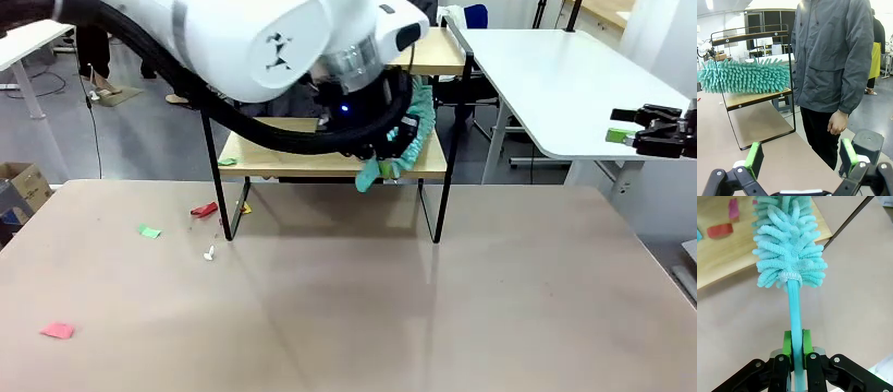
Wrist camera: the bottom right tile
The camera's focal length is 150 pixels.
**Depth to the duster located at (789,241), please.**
12.5 cm

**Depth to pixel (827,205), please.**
43.2 cm

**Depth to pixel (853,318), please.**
41.6 cm

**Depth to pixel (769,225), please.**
12.9 cm

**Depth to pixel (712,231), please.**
21.9 cm

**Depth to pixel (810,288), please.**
40.2 cm

